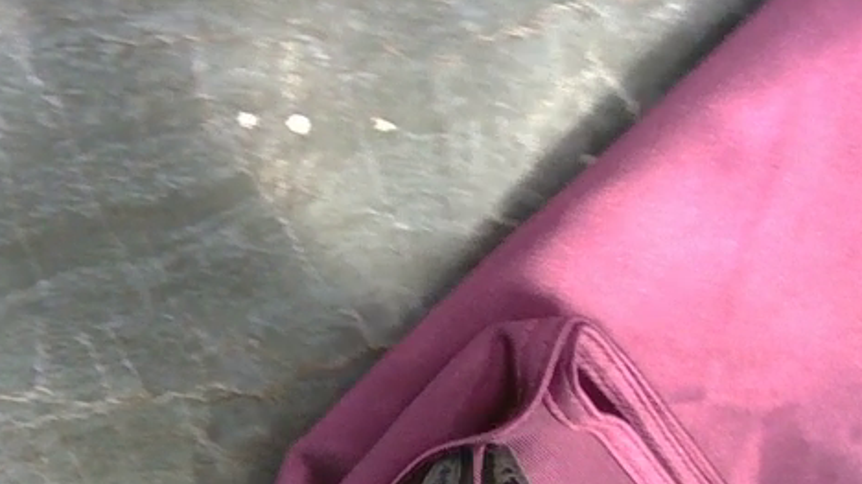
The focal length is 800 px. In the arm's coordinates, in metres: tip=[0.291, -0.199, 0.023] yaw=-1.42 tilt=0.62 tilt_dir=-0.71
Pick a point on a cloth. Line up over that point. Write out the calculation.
Cloth: pixel (715, 348)
Where the gripper would land: (444, 427)
Gap right in the image ≈ 0.067 m
Gap up in the image ≈ 0.003 m
Image right, in the arm's axes = (cos(yaw), sin(yaw)) = (cos(-1.42), sin(-1.42)) = (0.150, -0.989)
Image up, in the arm's axes = (-sin(yaw), cos(yaw)) = (0.989, 0.150)
Move = gap right × image right + gap up × image up = 0.067 × (0.150, -0.989) + 0.003 × (0.989, 0.150) = (0.013, -0.066) m
New position = tip + move = (0.291, -0.199) + (0.013, -0.066) = (0.304, -0.265) m
Distance to move = √(0.013² + (-0.066)²) = 0.067 m
Lined up before the move (within 0.02 m)? 0.067 ≥ 0.02, so no
